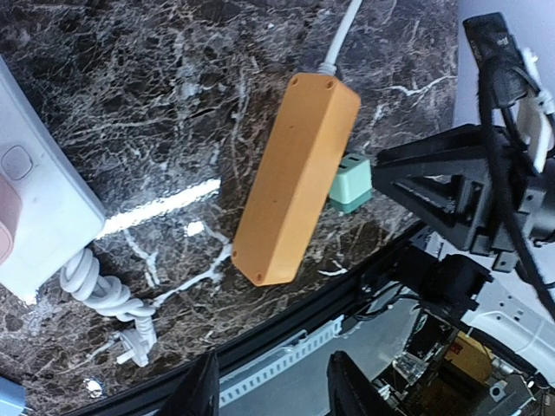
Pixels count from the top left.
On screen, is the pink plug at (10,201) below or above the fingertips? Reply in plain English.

The pink plug at (10,201) appears above the fingertips in the photo.

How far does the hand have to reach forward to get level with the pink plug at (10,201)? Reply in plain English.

In the pointing direction, the distance still to close between the jaws and the pink plug at (10,201) is 1.2 in.

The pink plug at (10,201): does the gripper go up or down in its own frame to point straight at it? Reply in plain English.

For pointing at the pink plug at (10,201), the required vertical shift in the end effector's frame is up.

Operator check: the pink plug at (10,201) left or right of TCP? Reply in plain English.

From the hand's current position, the pink plug at (10,201) is to the left.

